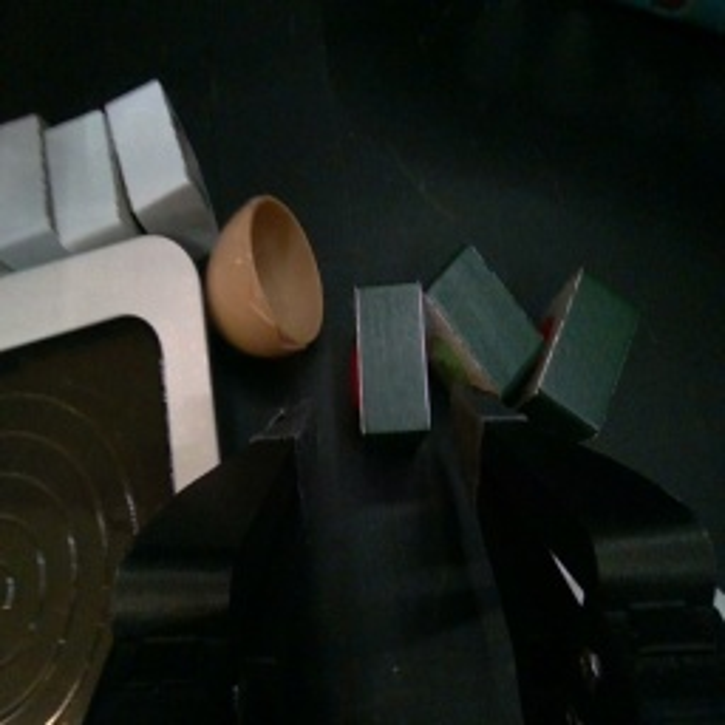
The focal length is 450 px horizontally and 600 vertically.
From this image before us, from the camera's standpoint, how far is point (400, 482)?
0.15 m

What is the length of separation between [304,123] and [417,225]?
0.06 metres

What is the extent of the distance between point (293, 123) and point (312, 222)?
0.116ft

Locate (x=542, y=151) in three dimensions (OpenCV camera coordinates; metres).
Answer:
(0.071, -0.062, 0.176)

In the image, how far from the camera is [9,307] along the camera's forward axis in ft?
0.44

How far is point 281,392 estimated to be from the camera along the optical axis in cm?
15.2

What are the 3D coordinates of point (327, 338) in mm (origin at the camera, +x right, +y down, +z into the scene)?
(-13, -6, 157)

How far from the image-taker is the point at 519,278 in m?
0.16

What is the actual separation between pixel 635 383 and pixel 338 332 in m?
0.10

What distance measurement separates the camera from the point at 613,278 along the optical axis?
6.41 inches

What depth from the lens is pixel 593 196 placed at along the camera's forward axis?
0.562 feet

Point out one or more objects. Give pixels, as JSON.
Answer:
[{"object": "black worktop", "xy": [426, 143]}, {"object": "white scale", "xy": [157, 324]}]

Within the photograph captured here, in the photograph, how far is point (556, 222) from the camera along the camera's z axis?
0.17 m

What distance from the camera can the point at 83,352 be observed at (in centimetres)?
13.8
